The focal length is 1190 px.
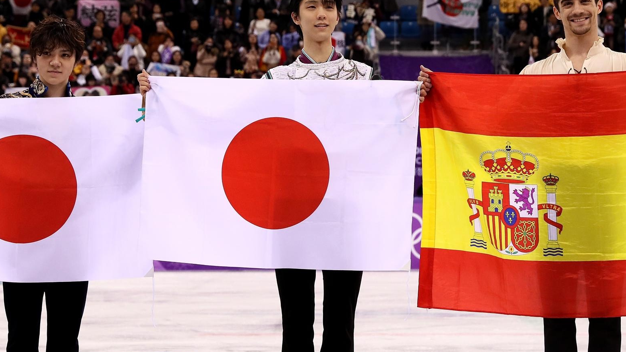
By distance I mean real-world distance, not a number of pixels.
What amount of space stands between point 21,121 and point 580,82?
2.60 metres

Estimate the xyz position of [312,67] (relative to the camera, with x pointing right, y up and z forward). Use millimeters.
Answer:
(-1, 505, 5571)

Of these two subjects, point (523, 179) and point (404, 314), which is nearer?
point (523, 179)

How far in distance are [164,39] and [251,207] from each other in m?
16.1

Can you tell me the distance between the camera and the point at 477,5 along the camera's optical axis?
23.0 m

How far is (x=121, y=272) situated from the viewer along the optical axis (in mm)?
5654

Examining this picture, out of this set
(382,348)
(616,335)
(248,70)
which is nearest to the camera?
(616,335)

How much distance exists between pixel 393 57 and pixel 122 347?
14532 mm

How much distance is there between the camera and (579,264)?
536cm

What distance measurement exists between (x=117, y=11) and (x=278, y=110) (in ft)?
57.2

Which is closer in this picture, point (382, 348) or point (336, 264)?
point (336, 264)

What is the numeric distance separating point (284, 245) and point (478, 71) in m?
17.1

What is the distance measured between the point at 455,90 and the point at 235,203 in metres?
1.17

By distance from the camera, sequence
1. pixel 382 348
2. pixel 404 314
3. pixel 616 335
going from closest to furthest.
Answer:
pixel 616 335 → pixel 382 348 → pixel 404 314

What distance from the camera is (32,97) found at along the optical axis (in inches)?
221

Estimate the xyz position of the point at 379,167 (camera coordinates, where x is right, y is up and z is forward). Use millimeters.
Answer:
(314, 39, 5623)

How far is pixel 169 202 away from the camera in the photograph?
5.68 metres

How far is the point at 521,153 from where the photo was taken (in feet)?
17.9

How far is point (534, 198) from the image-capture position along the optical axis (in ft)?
17.8

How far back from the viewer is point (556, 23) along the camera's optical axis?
70.8 ft

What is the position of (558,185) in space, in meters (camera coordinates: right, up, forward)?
(1.12, -0.04, 5.42)

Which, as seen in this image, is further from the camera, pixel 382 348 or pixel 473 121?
pixel 382 348

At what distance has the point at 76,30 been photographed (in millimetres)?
5446
